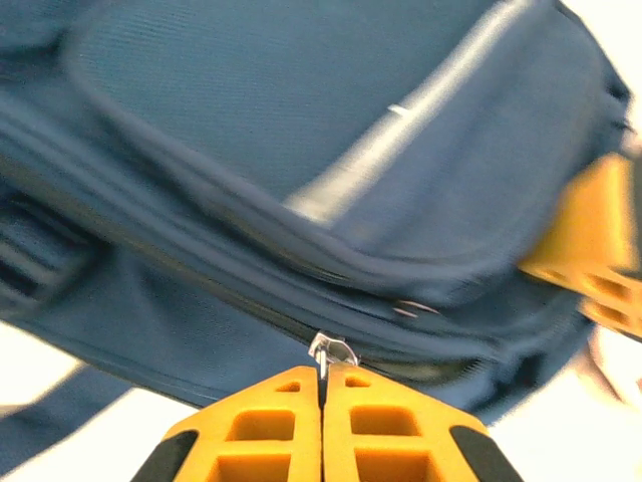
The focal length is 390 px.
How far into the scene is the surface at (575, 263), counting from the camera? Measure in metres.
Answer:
Maybe 0.105 metres.
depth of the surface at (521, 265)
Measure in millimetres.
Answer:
Around 125 millimetres.
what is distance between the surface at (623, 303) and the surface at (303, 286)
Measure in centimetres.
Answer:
Looks like 8.8 centimetres.
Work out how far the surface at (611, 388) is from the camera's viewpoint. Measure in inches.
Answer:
12.5 inches, roughly.
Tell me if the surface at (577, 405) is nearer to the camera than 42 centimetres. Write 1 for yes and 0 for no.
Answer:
1
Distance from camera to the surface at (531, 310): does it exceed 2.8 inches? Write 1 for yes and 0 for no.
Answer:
1
